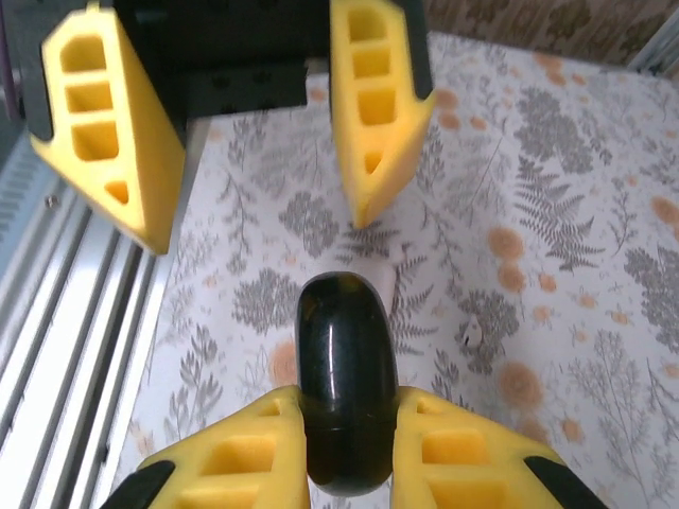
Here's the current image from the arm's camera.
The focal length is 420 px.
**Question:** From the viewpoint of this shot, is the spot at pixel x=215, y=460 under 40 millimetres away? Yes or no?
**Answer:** no

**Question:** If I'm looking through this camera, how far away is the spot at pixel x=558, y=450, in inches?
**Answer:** 13.2 inches

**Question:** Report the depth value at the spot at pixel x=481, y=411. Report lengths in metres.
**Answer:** 0.340 metres

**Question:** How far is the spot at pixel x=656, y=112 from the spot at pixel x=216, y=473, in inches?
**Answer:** 29.9 inches

